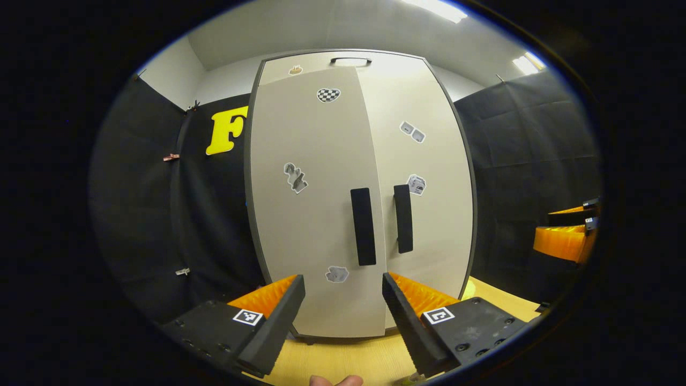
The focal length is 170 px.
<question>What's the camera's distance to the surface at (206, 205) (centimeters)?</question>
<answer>71 centimeters</answer>
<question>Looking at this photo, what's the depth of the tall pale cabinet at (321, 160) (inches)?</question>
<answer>12 inches</answer>
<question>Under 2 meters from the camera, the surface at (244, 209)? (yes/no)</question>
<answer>yes</answer>
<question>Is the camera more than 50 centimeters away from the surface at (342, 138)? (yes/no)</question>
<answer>no</answer>
